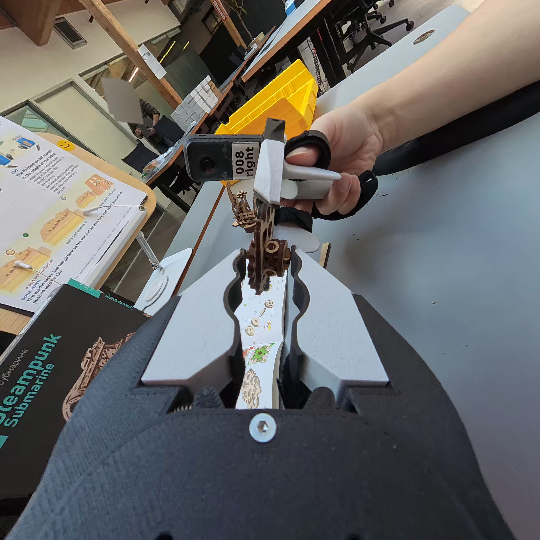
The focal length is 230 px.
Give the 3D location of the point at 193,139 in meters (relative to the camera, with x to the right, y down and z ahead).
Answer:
(-0.076, -0.129, 0.225)

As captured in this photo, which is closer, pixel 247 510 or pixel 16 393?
pixel 247 510

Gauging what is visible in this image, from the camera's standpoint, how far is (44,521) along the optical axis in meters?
0.041

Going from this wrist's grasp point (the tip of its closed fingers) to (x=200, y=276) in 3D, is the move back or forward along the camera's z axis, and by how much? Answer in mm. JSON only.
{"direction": "forward", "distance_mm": 300}

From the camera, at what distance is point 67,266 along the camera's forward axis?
14.22 inches

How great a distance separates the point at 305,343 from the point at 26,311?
0.431 m

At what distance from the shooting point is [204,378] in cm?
6.6

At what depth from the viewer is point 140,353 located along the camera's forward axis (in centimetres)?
7.1

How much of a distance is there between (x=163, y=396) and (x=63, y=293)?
11.91 inches

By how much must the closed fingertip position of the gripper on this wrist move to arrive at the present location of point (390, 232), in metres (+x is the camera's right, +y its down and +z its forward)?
(0.130, -0.026, 0.091)

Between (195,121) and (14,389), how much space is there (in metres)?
3.363

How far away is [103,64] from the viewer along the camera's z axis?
14.234ft

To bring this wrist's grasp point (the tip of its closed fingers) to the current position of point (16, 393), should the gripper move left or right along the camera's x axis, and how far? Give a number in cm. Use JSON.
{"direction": "left", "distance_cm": 24.8}

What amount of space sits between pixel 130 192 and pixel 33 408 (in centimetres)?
38.3

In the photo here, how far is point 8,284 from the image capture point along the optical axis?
319mm

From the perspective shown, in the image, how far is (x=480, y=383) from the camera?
5.61 inches

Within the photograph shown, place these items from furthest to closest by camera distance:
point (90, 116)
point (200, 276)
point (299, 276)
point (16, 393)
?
point (90, 116) → point (200, 276) → point (16, 393) → point (299, 276)

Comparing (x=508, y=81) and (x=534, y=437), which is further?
(x=508, y=81)

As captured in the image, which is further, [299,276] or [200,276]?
[200,276]

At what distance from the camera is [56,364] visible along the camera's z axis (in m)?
0.250

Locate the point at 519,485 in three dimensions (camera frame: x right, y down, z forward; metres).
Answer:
(0.126, 0.109, 0.115)

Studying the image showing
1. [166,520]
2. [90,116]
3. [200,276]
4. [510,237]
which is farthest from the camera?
[90,116]

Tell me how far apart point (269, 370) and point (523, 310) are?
7.71 inches

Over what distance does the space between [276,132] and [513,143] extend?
0.768ft

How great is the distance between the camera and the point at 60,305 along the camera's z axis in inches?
10.43

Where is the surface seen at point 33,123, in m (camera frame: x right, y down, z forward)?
(-3.524, -2.180, 3.381)

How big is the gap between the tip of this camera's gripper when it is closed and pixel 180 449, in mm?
119
